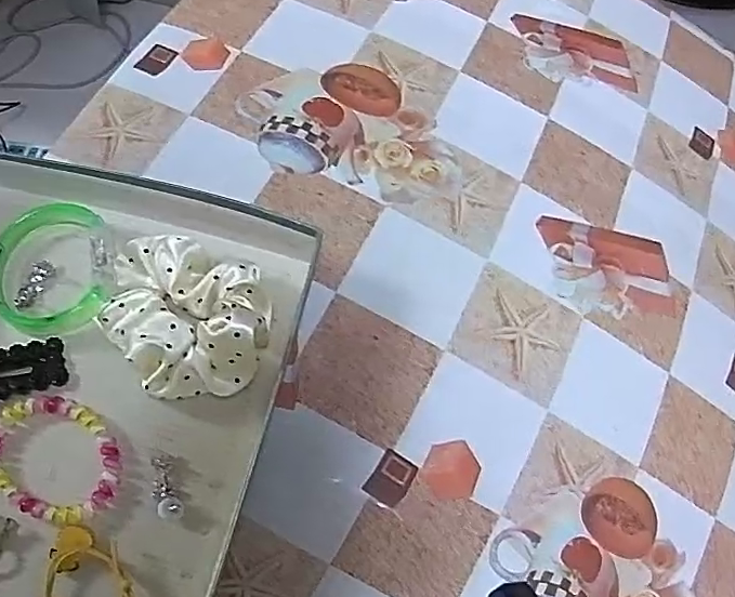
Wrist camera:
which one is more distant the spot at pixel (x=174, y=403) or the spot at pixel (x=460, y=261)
the spot at pixel (x=460, y=261)
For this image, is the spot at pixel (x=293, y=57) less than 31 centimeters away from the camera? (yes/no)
no
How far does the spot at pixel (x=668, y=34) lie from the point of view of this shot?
49.4 centimeters
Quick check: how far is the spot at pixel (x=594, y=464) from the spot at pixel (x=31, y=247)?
33.9 centimeters
